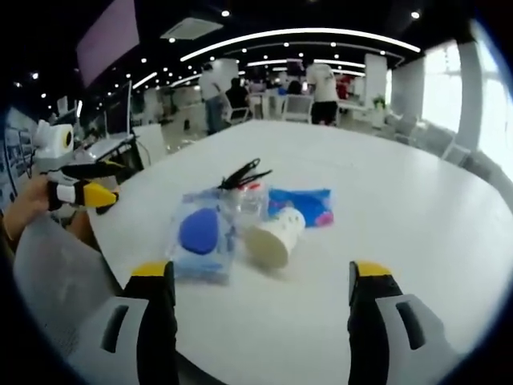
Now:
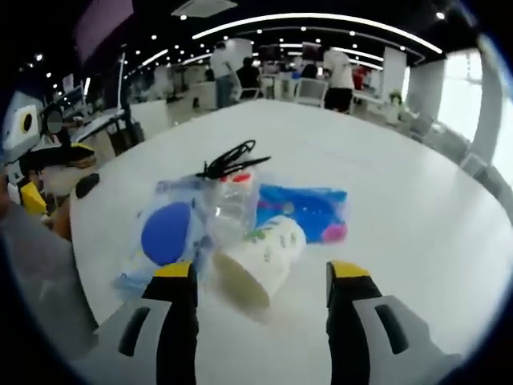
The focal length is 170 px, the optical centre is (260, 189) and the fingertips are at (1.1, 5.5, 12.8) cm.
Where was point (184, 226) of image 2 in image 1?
[215, 224]
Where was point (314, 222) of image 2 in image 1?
[309, 212]
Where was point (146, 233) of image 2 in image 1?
[182, 232]
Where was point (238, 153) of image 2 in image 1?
[247, 169]
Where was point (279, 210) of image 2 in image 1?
[283, 206]
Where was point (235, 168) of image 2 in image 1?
[248, 179]
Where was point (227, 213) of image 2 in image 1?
[248, 211]
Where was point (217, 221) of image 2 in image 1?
[241, 217]
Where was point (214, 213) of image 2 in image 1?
[237, 213]
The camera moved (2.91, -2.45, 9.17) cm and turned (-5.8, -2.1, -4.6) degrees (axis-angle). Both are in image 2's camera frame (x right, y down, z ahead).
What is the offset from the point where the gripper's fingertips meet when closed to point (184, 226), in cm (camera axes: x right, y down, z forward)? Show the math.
In image 1: (215, 224)
Lens distortion: too large to triangulate
Estimated depth ≈ 21.6 cm
Right of the camera ≈ -10.4 cm
Down from the camera ≈ 5.2 cm
Offset = (right, down, depth) - fingertips = (-10.4, 5.2, 21.6) - (1.1, 5.5, 12.8) = (-11.5, -0.3, 8.8) cm
If I closed now, would that point be between the fingertips? no
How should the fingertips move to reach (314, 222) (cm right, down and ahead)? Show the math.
In image 1: (309, 212)
Lens distortion: small
With the camera's turn undone = (309, 212) rotated by (5.8, 2.1, 4.6) degrees = (314, 199)
Shift in y = 199 - 222 = -23 px
Pixels from centre = 199 - 189 = 10 px
Depth = (focal length * move down - pixels from centre * move ahead) / shift = (170 * (-2.45) - 10 * 9.17) / (-23) = (-416.5 - 91.7) / (-23) = -508.2 / (-23) = 22.1 cm
Right of the camera ≈ 7.4 cm
Down from the camera ≈ 4.5 cm
Offset = (right, down, depth) - fingertips = (7.4, 4.5, 22.1) - (1.1, 5.5, 12.8) = (6.3, -1.0, 9.3) cm
If I closed now, would that point be between the fingertips? no
